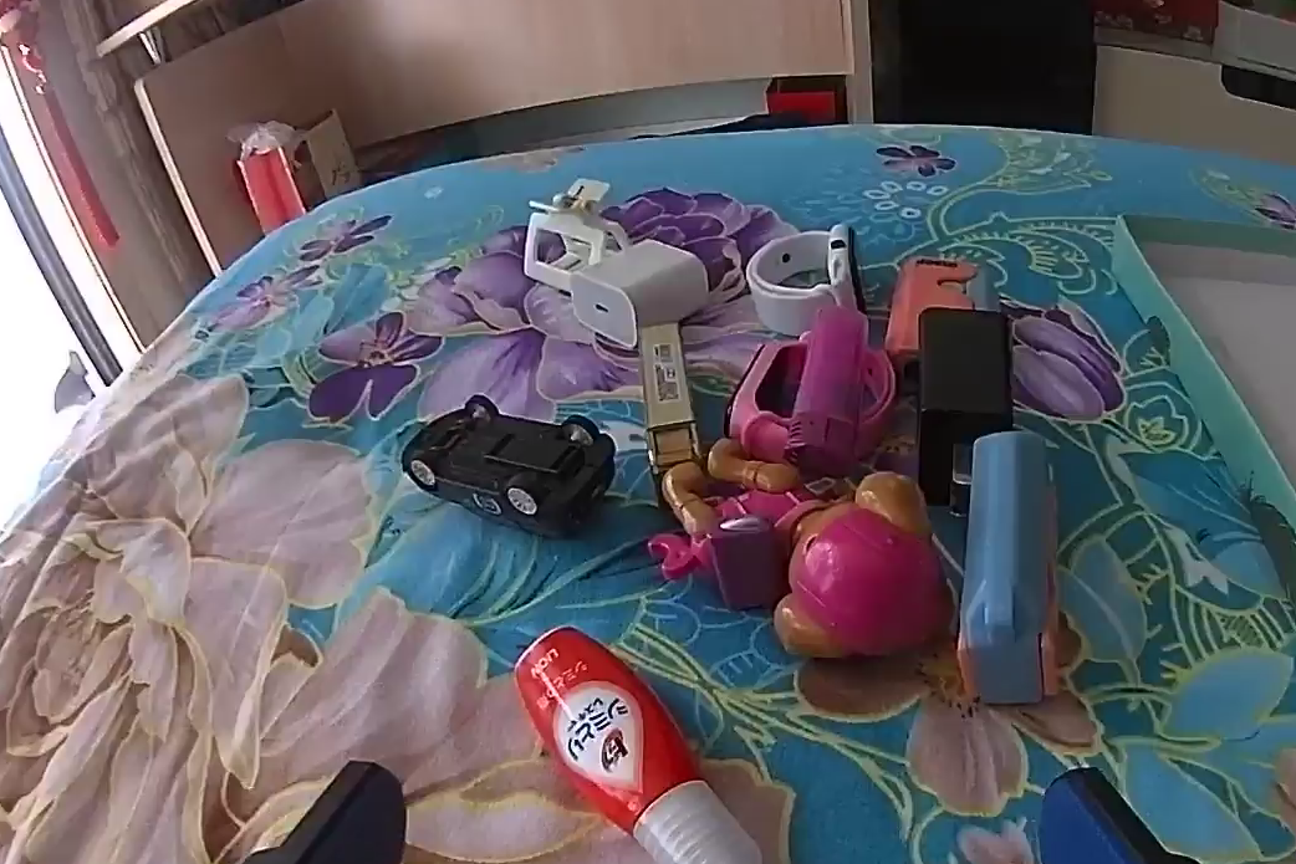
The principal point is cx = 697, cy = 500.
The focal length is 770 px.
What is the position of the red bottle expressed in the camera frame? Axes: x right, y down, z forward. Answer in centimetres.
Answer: (-2.3, 4.0, 16.1)
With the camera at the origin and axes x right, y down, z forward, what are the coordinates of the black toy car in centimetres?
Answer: (-5.5, -2.1, 21.7)
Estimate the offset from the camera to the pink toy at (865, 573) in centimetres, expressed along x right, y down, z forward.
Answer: (3.3, 0.6, 16.7)
